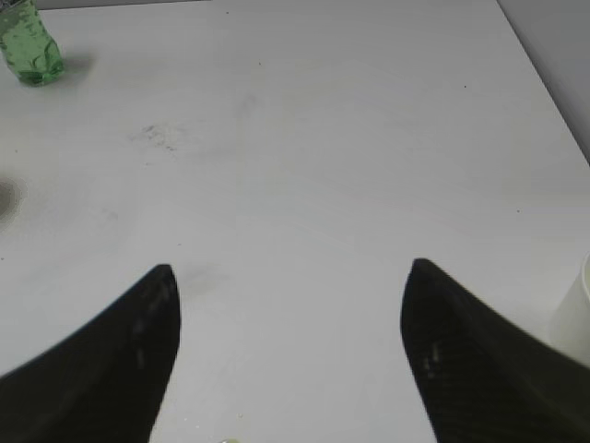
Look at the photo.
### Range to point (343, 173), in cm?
Its depth is about 43.8 cm.

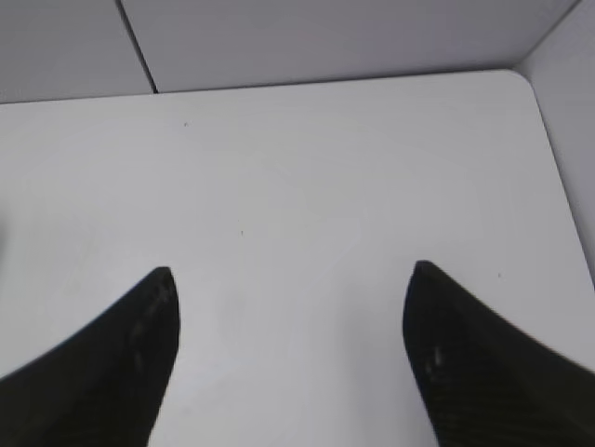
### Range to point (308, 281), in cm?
Its depth is about 41.5 cm.

